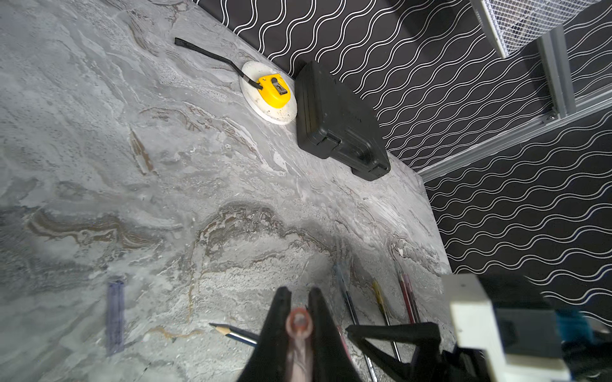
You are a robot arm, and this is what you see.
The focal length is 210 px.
the reddish protective cover located at (300, 323) depth from viewpoint (meters): 0.076
the point at (100, 308) depth from viewpoint (meters): 0.164
the point at (521, 88) depth from viewpoint (meters): 0.555
the point at (311, 44) depth from viewpoint (meters): 0.467
the point at (452, 180) depth from viewpoint (meters): 0.787
the point at (380, 243) depth from viewpoint (meters): 0.452
estimated depth of the point at (126, 347) (meters): 0.164
the reddish protective cover located at (300, 323) distance from the point at (380, 243) (meters): 0.419
